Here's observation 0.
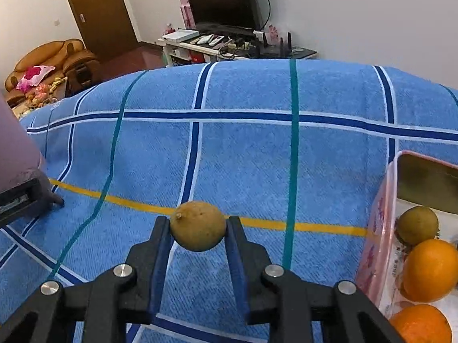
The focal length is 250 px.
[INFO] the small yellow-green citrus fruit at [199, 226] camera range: 11 centimeters
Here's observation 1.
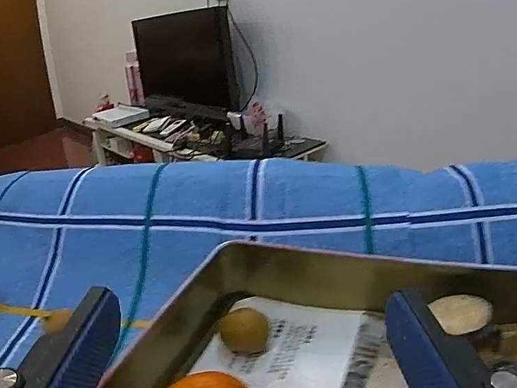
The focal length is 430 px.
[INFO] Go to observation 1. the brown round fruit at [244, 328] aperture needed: 3 centimeters
